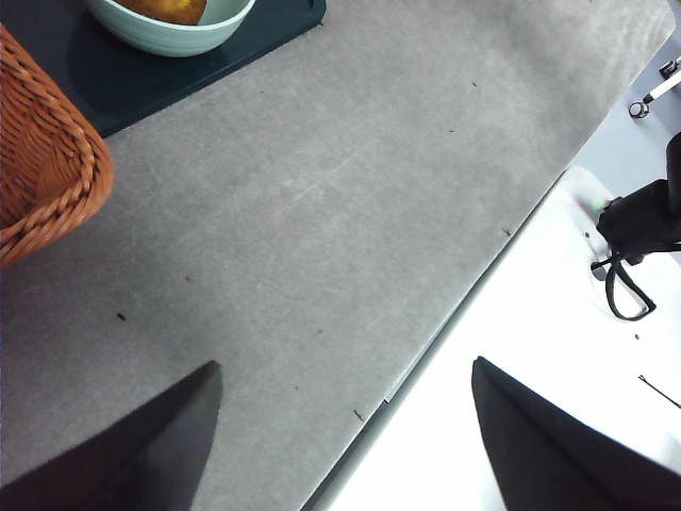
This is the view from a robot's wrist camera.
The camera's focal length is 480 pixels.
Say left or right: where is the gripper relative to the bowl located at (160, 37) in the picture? Right
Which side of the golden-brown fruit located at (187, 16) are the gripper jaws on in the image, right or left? Right
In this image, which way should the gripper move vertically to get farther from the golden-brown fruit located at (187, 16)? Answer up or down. Down
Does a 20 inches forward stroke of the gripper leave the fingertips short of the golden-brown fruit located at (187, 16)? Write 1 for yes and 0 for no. 0
